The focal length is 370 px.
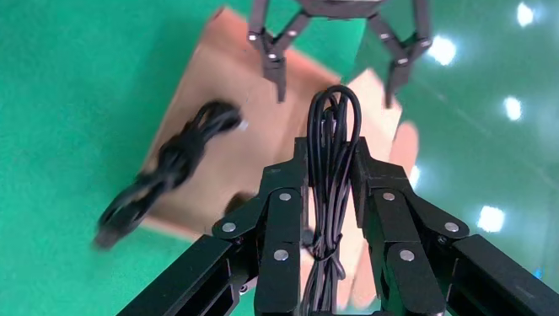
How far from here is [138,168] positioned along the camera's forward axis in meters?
0.398

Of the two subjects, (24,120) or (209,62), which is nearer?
(24,120)

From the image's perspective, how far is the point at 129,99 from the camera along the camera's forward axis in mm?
393

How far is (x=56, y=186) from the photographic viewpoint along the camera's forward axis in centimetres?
36.3

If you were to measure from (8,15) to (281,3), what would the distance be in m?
0.290

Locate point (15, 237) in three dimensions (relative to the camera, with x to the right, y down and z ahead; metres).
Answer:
(-0.235, 0.070, 0.348)

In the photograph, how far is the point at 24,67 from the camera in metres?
0.351

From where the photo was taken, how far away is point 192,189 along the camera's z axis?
42.3 centimetres

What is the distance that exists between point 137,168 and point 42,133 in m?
0.089

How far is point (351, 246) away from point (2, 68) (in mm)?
451

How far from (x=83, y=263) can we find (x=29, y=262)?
0.142 feet

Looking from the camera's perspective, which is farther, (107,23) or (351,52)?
(351,52)

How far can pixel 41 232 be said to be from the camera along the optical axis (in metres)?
0.357

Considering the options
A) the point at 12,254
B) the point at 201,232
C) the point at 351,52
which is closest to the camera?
the point at 12,254

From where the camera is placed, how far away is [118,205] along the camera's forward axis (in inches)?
13.27

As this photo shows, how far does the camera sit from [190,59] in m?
0.424

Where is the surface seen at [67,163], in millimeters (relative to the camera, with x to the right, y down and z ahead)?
(-202, 5, 367)

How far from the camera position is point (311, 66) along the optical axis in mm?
453

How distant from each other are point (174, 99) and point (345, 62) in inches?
9.99

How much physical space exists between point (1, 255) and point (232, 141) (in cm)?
23.9

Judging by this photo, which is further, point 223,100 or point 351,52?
point 351,52

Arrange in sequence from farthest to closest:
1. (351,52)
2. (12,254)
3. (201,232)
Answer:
1. (351,52)
2. (201,232)
3. (12,254)

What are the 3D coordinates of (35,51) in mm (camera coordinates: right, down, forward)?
(-225, -99, 354)
